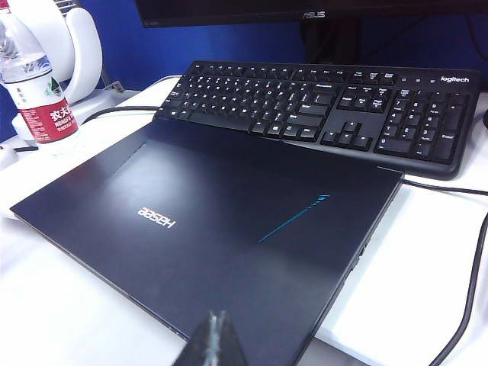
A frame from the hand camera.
Input: Which way, and how far, should the hand shift sideways to be centered on the separate black keyboard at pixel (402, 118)? Answer in centimeters. Round it. Answer in JSON. Count right as positive.
Output: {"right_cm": 18}
Input: How far in the gripper's pointing direction does the laptop lie beyond the fingertips? Answer in centimeters. Round it. Answer in JSON.
Output: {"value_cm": 20}
Input: The laptop is on the left or the right of the end effector? Answer in JSON.
Output: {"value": "left"}
Input: From the fingertips, how far forward (along the gripper axis) is the separate black keyboard? Answer in centimeters. Round it. Answer in JSON.
Output: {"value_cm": 32}
